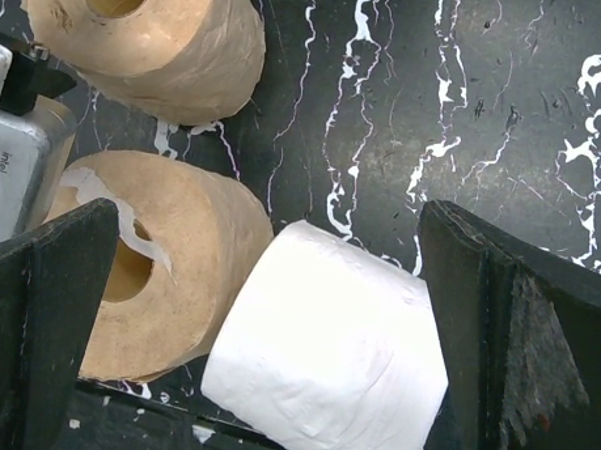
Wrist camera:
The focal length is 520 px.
[request] remaining end effector advance to the tan roll @ (170,47) (centimetres)? Number only.
[reply] 12.9
[request] Does the plain white roll @ (325,361) lie closer than 7 centimeters to the tips of the claw? (Y/N)
[reply] N
[request] The tan roll @ (170,47) left of the gripper? (Y/N)
[reply] Y
